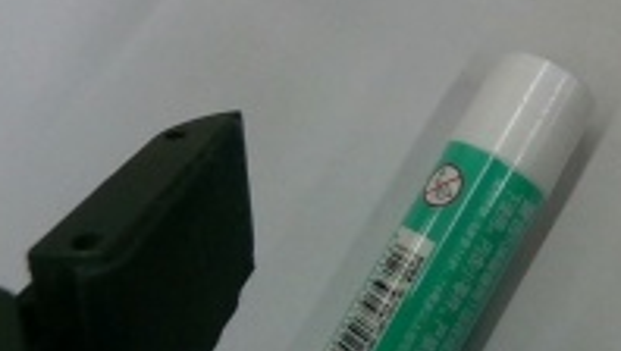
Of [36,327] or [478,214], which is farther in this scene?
[478,214]

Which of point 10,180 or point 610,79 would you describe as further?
point 10,180

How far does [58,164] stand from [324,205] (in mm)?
72

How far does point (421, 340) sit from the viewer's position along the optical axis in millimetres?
137

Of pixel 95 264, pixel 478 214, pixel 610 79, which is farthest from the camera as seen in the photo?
pixel 610 79

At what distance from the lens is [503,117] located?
14.2 centimetres

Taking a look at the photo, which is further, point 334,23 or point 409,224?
point 334,23

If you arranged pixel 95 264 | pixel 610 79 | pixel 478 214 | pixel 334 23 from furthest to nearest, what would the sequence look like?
pixel 334 23 → pixel 610 79 → pixel 478 214 → pixel 95 264

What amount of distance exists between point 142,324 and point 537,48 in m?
0.129

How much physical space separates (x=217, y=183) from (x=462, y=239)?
2.57 inches

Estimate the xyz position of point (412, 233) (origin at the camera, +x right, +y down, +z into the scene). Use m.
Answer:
(0.022, 0.012, 0.143)

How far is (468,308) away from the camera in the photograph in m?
0.140

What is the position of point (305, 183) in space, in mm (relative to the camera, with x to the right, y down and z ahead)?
(-1, 2, 175)

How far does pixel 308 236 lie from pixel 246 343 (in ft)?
0.092

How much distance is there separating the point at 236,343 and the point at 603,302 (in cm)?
8.6

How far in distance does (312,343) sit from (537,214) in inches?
2.40

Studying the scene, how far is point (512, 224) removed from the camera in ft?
0.460

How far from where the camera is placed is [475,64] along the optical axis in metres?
0.171

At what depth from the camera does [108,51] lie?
0.198 m

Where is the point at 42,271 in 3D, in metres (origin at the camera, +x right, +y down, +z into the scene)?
(-0.024, 0.009, 0.070)

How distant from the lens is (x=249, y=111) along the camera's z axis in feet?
0.603

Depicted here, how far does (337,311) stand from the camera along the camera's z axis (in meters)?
0.166

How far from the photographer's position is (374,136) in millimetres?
174
